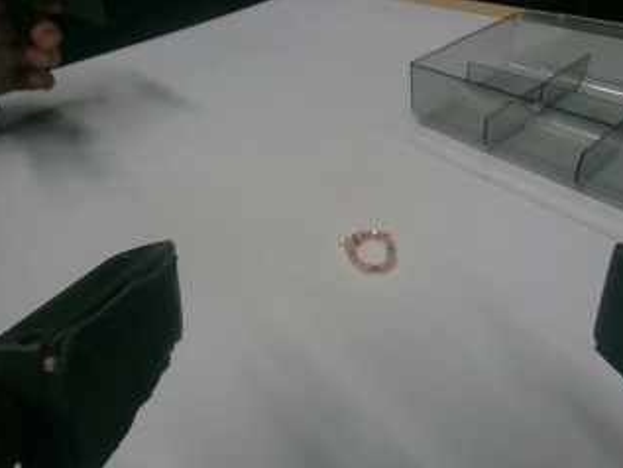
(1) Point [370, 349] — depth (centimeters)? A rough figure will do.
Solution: I'd say 18 cm.
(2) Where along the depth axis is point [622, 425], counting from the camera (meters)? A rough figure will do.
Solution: 0.14 m.
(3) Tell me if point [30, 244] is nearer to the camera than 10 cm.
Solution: No.
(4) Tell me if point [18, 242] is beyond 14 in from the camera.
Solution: No.
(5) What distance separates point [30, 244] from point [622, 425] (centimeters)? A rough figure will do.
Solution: They're about 31 cm apart.
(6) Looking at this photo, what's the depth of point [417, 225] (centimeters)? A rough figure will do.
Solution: It's about 23 cm away.
